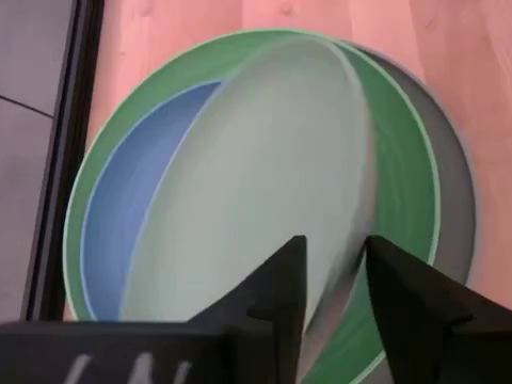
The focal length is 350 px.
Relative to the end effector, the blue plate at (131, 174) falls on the left.
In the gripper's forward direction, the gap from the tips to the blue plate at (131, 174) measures 137 millimeters.
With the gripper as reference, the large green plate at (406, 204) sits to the right.
